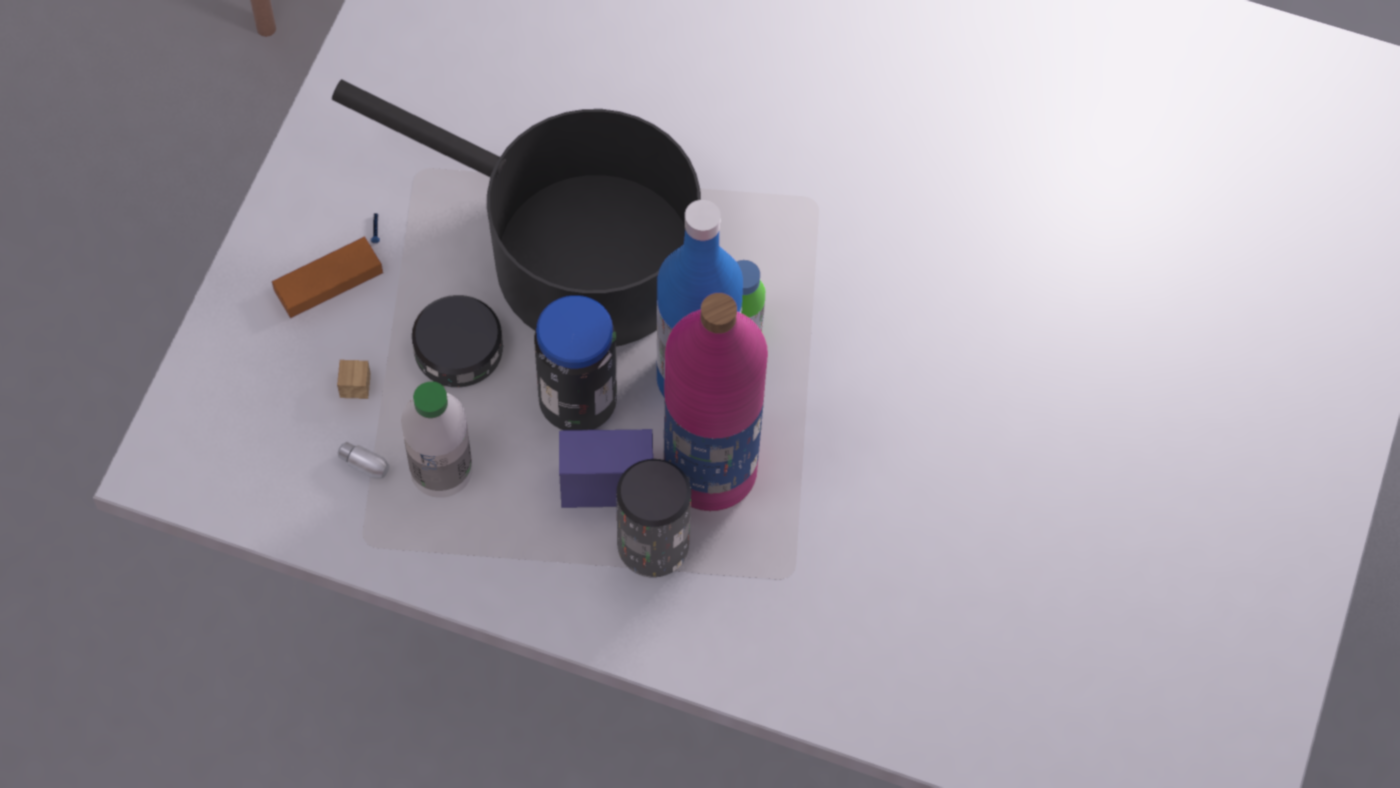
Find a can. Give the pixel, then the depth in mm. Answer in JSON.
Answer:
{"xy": [653, 517], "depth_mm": 2361}

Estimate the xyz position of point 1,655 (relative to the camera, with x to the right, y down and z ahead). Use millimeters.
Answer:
(-879, 329, 3400)

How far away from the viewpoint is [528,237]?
8.599 ft

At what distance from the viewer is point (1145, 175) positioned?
2672 millimetres

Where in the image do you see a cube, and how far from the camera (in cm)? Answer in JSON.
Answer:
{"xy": [354, 379], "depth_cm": 252.3}

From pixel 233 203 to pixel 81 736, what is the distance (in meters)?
0.781

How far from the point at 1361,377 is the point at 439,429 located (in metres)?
0.881

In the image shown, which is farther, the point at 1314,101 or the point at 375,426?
the point at 1314,101

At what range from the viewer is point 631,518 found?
2363mm

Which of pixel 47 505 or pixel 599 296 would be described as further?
pixel 47 505

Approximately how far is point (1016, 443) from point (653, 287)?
37.2 cm

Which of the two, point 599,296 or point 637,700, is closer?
point 599,296

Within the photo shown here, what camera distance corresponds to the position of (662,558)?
7.960ft

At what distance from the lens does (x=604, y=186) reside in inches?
104.28

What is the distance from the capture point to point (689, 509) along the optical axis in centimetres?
238.5

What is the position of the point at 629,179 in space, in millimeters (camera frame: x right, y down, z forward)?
(-69, -211, 2651)

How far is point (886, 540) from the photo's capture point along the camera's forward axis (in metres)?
2.489

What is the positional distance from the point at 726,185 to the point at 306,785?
1.091 metres

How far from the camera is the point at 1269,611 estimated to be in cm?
246.4
